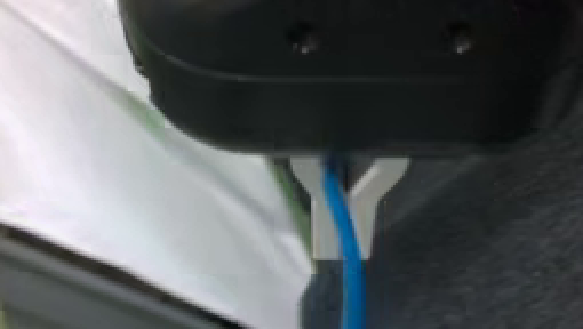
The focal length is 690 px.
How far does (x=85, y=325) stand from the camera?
1.087ft

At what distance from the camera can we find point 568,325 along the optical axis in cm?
43.9

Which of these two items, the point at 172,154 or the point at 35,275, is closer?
the point at 35,275

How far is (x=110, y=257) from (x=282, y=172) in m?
0.423

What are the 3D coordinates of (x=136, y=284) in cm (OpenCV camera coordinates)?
(-8.6, 6.7, 38.3)

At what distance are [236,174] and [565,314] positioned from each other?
0.329 metres

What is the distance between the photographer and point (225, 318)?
1.450 ft

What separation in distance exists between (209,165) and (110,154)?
16.8 centimetres

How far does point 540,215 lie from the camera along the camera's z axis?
0.482m

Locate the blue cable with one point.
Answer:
[348,298]

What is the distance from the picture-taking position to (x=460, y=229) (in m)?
0.516

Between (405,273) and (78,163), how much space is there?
255mm

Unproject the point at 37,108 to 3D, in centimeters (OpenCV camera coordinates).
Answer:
(-15.0, -3.3, 41.5)

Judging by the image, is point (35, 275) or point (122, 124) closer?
point (35, 275)

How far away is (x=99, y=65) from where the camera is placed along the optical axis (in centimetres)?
53.7

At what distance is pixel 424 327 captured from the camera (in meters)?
0.493

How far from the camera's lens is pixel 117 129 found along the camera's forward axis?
0.500 meters

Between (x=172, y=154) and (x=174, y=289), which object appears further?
(x=172, y=154)
